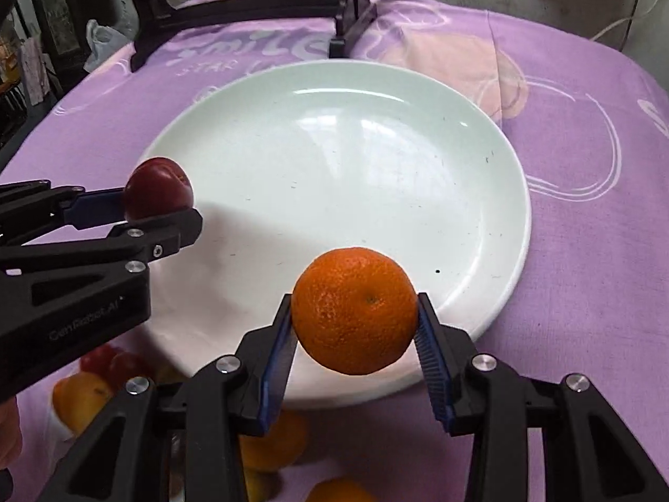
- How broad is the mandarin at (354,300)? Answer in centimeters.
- About 4.0 cm across.
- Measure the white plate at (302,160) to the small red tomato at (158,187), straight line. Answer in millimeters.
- I get 108 mm.
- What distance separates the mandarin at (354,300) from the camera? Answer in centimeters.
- Roughly 9.4 cm from the viewpoint.
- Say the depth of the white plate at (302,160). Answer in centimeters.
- The white plate at (302,160) sits about 22.2 cm away.
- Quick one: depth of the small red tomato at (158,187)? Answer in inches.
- About 5.2 in.
